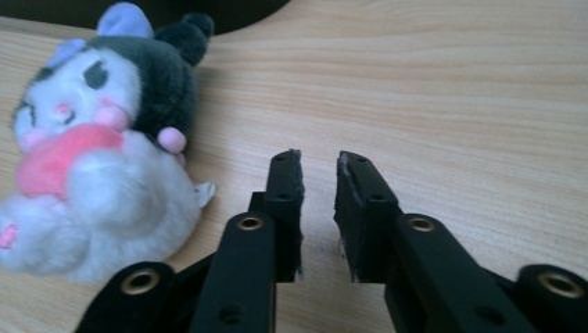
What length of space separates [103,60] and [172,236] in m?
0.069

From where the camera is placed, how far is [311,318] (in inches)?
4.14

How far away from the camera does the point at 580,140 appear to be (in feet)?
0.439

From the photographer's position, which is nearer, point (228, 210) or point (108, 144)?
point (108, 144)

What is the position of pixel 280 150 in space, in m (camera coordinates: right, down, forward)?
(-0.006, -0.007, 0.144)

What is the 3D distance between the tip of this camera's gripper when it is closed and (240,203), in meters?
0.038

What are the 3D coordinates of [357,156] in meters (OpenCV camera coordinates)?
(0.020, -0.003, 0.097)

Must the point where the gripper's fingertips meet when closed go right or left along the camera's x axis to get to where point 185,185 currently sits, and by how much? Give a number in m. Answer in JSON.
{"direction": "left", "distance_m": 0.048}

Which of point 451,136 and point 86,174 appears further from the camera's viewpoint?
point 451,136

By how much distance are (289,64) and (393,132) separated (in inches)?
2.90

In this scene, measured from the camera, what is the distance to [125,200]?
0.260 feet

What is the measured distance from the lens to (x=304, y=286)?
0.363 feet

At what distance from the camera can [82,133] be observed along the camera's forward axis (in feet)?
0.302

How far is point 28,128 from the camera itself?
11.2 cm

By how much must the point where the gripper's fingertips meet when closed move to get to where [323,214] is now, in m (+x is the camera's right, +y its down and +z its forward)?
(0.004, 0.013, 0.013)

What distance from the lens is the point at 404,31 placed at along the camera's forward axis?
183mm

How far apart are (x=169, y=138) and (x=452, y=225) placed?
4.51 inches

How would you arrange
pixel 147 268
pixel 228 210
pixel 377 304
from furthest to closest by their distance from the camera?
1. pixel 228 210
2. pixel 377 304
3. pixel 147 268

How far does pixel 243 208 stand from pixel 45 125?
3.09 inches

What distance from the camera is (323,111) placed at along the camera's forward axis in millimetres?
155

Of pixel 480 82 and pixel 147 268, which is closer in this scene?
pixel 147 268

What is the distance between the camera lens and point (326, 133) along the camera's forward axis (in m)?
0.147

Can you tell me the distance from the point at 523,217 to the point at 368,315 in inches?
2.90

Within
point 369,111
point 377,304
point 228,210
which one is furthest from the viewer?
point 369,111

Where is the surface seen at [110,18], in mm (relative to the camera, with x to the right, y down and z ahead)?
(-83, -67, 136)

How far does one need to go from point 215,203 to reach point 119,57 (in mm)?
67

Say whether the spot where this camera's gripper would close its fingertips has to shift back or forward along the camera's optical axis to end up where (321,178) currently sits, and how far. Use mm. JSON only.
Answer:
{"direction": "forward", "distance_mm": 22}
